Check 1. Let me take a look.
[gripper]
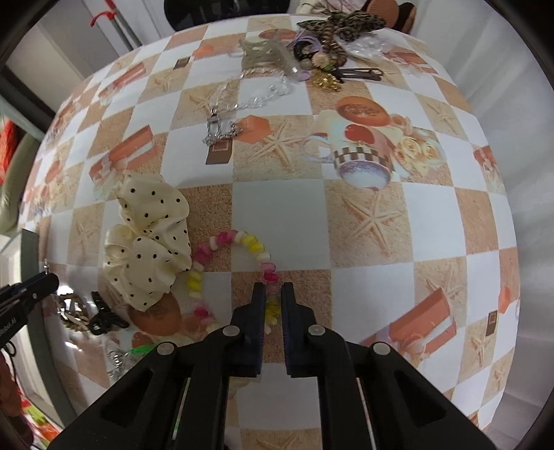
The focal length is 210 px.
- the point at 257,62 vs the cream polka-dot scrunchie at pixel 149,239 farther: the point at 257,62
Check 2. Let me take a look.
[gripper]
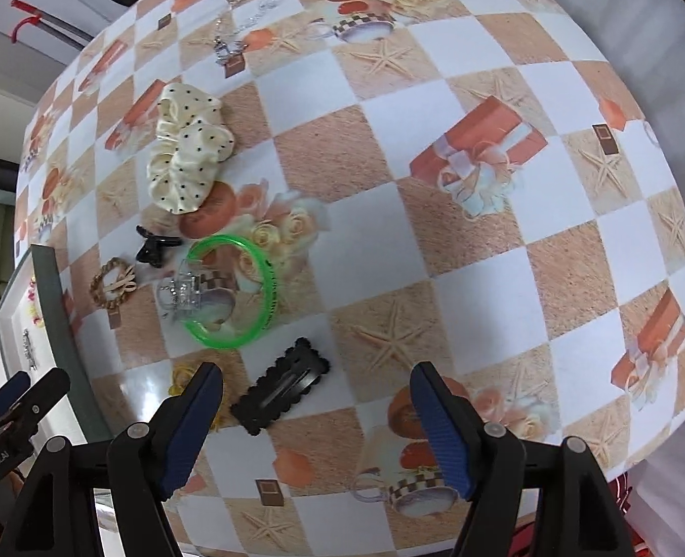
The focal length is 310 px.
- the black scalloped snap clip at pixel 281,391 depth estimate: 19.1 cm
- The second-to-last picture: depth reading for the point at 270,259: 14.1 cm
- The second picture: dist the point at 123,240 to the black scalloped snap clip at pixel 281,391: 19.3 cm
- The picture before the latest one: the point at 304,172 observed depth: 15.1 cm
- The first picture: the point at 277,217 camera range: 14.6 cm
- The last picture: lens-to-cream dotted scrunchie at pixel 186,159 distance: 17.5 cm
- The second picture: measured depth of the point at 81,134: 25.4 cm
